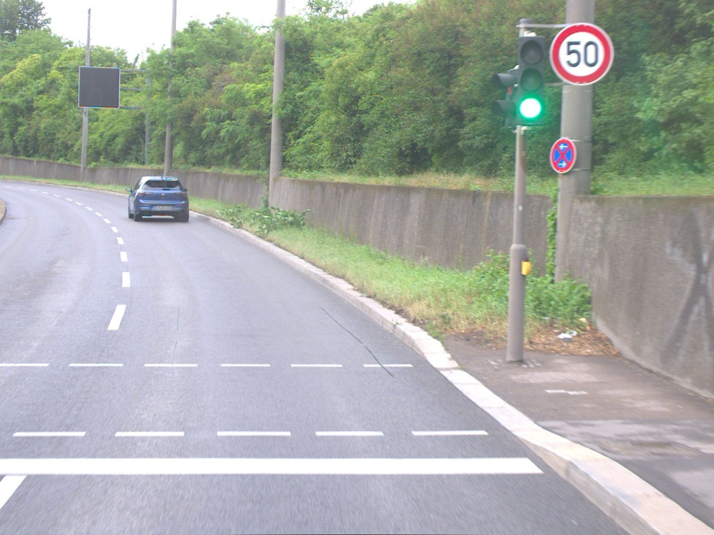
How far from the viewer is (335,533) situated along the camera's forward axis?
7.61m

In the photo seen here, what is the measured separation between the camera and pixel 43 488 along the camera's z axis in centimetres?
855

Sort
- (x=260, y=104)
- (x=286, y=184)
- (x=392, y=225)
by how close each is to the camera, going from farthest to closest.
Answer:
(x=260, y=104) > (x=286, y=184) > (x=392, y=225)

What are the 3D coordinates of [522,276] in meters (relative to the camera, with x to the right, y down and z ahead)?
(1.92, 0.10, 17.72)

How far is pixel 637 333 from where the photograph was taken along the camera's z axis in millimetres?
15323

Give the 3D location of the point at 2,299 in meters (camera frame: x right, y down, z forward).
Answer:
(-4.88, 0.44, 21.05)

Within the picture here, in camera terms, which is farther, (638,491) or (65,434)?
(65,434)

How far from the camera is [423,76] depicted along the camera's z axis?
29.1 metres

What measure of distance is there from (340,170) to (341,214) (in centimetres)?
445

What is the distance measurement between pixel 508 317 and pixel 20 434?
7.52m

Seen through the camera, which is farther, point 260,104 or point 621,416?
point 260,104

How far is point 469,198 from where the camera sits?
24.4 meters

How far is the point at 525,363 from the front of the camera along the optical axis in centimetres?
1491

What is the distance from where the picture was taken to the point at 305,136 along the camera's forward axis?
4829 cm

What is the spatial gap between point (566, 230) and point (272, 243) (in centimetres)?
1836

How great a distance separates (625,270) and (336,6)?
35258 millimetres

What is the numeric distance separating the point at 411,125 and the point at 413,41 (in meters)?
1.61

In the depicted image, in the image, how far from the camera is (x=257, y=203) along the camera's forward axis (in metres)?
48.8

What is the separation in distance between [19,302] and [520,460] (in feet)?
42.1

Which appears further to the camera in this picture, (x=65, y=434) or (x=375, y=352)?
(x=375, y=352)

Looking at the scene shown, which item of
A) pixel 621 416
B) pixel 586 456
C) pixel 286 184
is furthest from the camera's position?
pixel 286 184

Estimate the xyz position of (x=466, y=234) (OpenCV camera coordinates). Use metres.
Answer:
(1.74, -0.52, 24.31)

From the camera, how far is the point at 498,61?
23.9 m
